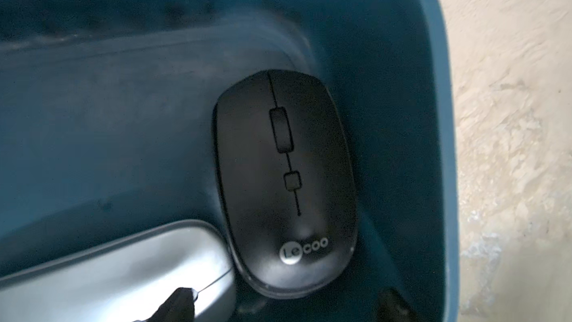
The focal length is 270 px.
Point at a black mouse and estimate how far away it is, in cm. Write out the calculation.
Pixel: (288, 195)
Edges: (268, 70), (304, 295)
Apparent span = √((304 − 268)² + (295 − 70)²) = 228 px
True span ≈ 8.8 cm
Distance = focal length × true span ÷ apparent span = 270 × 8.8 ÷ 228 = 10.4 cm
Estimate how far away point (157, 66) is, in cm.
10.6
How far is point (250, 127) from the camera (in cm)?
10.8
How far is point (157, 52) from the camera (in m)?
0.11
